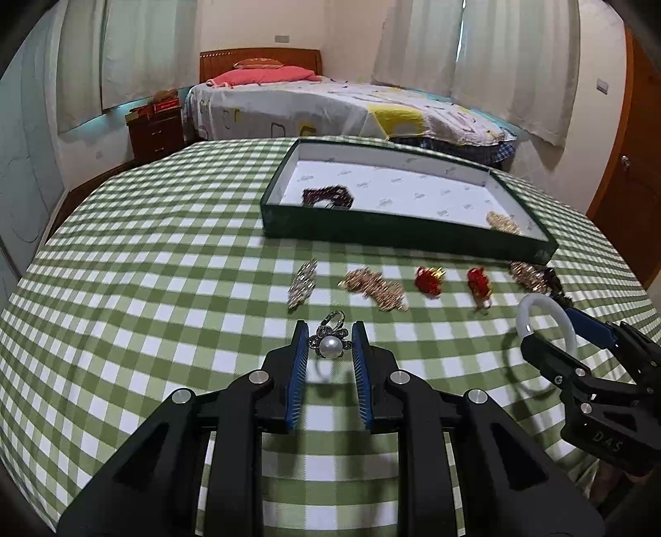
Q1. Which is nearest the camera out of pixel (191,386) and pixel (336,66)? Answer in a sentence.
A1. It's pixel (191,386).

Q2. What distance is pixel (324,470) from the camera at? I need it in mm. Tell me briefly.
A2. About 97 mm.

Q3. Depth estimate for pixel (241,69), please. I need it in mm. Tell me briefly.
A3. Around 1594 mm.

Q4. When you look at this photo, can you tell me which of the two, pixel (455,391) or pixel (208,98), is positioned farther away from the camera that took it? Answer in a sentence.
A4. Pixel (208,98) sits farther back.

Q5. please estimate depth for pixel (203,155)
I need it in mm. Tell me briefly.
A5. Close to 393 mm.

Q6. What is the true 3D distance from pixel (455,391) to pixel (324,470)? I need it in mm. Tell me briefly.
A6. Around 91 mm.

